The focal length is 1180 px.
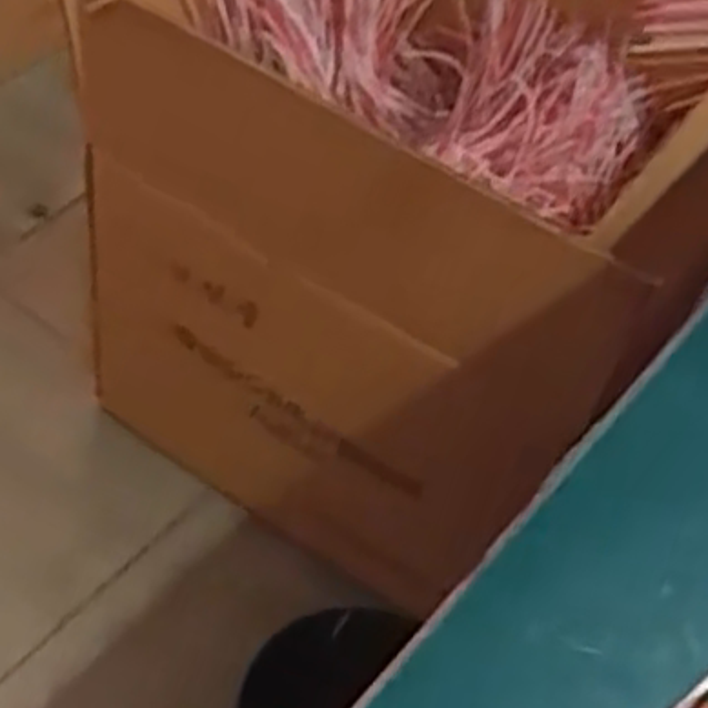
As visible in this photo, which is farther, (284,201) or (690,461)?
(284,201)

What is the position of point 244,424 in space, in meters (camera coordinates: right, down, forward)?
(-0.103, 0.068, 1.103)

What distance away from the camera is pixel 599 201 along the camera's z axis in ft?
3.047

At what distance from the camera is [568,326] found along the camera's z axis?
2.609 feet

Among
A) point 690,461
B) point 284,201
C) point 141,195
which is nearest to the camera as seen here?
point 690,461

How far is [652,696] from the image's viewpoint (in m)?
0.332

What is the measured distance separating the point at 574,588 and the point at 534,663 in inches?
1.15

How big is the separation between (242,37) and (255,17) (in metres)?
0.037

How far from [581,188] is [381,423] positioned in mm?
237

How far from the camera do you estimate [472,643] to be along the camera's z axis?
33.6 centimetres

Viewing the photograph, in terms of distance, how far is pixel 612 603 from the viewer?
35.0 cm

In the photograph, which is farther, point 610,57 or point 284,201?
point 610,57

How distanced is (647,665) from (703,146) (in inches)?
24.48

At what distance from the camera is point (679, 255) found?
72.4 cm

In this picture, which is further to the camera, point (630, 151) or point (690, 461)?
point (630, 151)

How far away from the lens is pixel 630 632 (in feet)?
1.131

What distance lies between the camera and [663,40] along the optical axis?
0.980 metres

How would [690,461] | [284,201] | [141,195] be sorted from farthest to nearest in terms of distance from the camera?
1. [141,195]
2. [284,201]
3. [690,461]

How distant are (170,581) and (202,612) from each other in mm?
59

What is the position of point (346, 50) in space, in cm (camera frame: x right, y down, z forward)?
(-0.9, -27.0, 110.5)

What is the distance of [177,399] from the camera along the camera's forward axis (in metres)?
1.164

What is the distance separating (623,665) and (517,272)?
462 millimetres

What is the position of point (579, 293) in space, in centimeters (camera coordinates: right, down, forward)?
(14.0, -3.6, 76.7)
